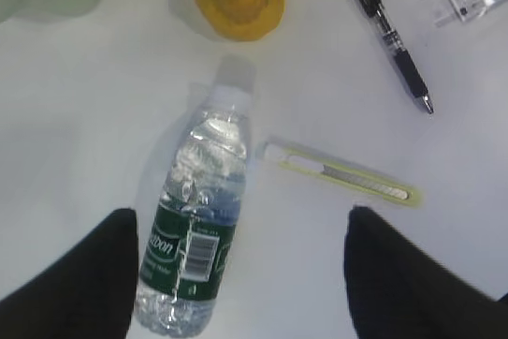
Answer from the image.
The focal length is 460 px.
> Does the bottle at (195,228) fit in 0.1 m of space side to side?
yes
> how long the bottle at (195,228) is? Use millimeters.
The span of the bottle at (195,228) along its longest direction is 210 mm.
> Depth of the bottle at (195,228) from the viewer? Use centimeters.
Relative to the camera, the bottle at (195,228) sits at a depth of 32.0 cm.
